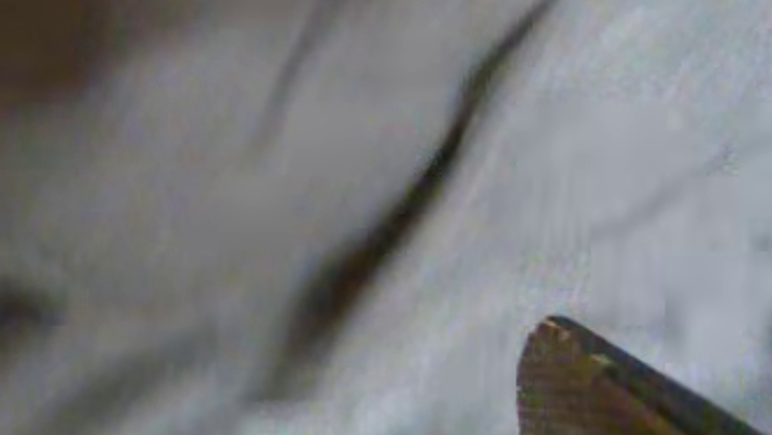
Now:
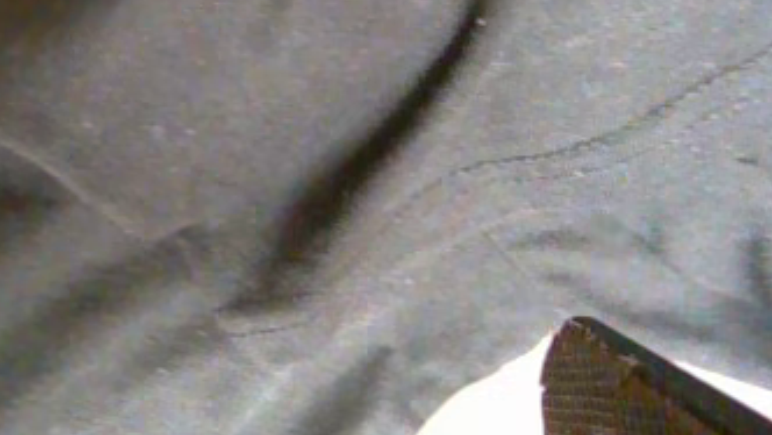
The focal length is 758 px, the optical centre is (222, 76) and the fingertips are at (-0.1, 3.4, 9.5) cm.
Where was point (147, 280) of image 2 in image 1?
[159, 379]
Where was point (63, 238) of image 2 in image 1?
[76, 341]
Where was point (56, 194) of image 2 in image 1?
[65, 299]
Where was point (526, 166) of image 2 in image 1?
[530, 256]
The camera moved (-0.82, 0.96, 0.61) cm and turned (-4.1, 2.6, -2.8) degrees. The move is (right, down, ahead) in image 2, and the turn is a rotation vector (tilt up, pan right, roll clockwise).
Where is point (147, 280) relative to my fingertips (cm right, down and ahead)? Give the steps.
Match in image 1: (159, 379)
Lens distortion: small
Without the rotation = (159, 379) rotated by (4.1, -2.6, 2.8) degrees = (113, 315)
Parallax in y = 315 - 280 = 35 px
Pixels from centre = 315 - 76 = 239 px
Depth = (focal length * move down - pixels from centre * move ahead) / parallax = (758 * 0.96 - 239 * 0.61) / 35 = (727.68 - 145.79) / 35 = 581.89 / 35 = 16.6 cm
Right of the camera = (x - centre x) * depth / focal length = (147 - 222) * 16.6 / 758 = -1.6 cm
Down from the camera = (y - centre y) * depth / focal length = (280 - 76) * 16.6 / 758 = 4.5 cm
From the fingertips = (right, down, depth) - fingertips = (-1.6, 4.5, 16.6) - (-0.1, 3.4, 9.5) = (-1.5, 1.1, 7.1) cm
If I closed now, would that point be between the fingertips? no
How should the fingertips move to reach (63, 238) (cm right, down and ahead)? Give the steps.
Match in image 1: (76, 341)
Lens distortion: small
Without the rotation = (76, 341) rotated by (4.1, -2.6, 2.8) degrees = (32, 276)
Parallax in y = 276 - 238 = 38 px
Pixels from centre = 276 - 76 = 200 px
Depth = (focal length * move down - pixels from centre * move ahead) / parallax = (758 * 0.96 - 200 * 0.61) / 38 = (727.68 - 122) / 38 = 605.68 / 38 = 15.9 cm
Right of the camera = (x - centre x) * depth / focal length = (63 - 222) * 15.9 / 758 = -3.3 cm
Down from the camera = (y - centre y) * depth / focal length = (238 - 76) * 15.9 / 758 = 3.4 cm
From the fingertips = (right, down, depth) - fingertips = (-3.3, 3.4, 15.9) - (-0.1, 3.4, 9.5) = (-3.2, 0.0, 6.4) cm
If I closed now, would that point be between the fingertips? no
